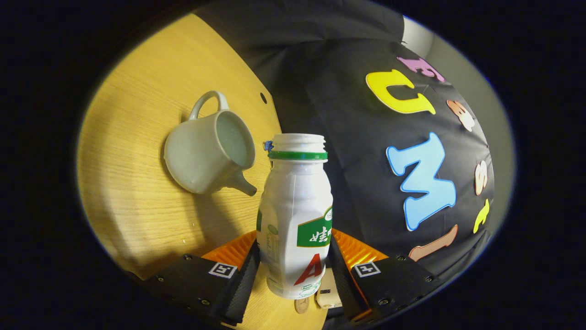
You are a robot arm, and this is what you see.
**Is the distance from the camera to point (402, 188) smaller than the distance from the camera to point (327, 67)?
(1) Yes
(2) No**
(1) Yes

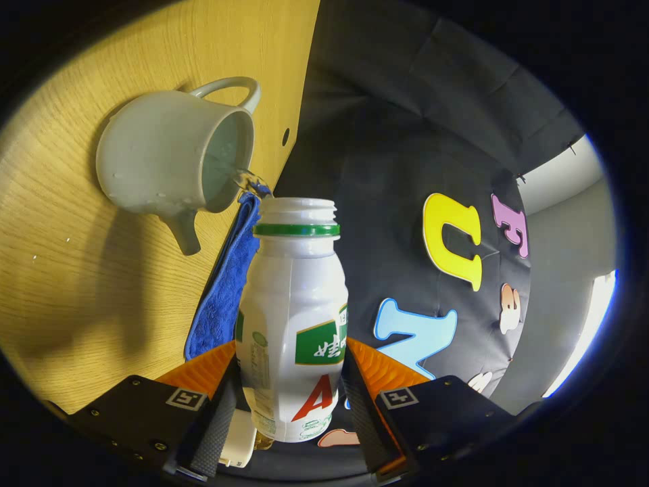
**Is the distance from the camera to point (188, 138) smaller than the distance from the camera to point (369, 219)?
(1) Yes
(2) No**
(1) Yes

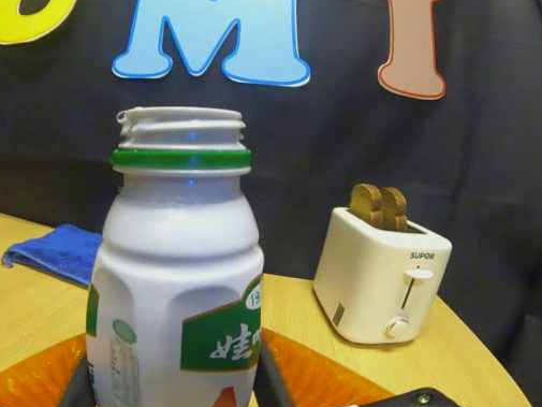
**Is the distance from the camera to point (419, 363) smaller than the distance from the camera to point (209, 371)?
(1) No
(2) Yes**
(1) No

